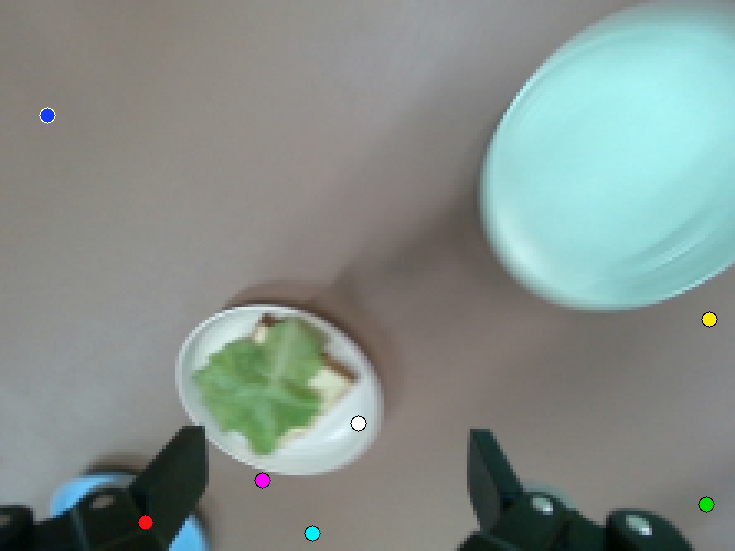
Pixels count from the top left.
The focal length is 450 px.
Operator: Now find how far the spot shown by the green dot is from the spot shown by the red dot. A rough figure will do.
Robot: 21 inches
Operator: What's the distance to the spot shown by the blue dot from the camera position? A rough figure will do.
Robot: 15 inches
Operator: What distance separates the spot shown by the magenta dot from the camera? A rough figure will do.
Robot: 20 inches
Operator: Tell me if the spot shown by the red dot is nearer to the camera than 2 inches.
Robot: no
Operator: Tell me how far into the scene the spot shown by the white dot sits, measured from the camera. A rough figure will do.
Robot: 17 inches
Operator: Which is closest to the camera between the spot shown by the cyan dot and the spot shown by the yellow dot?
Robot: the spot shown by the yellow dot
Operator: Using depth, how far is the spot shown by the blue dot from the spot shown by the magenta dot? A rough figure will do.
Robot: 17 inches
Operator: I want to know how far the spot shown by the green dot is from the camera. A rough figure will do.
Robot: 17 inches
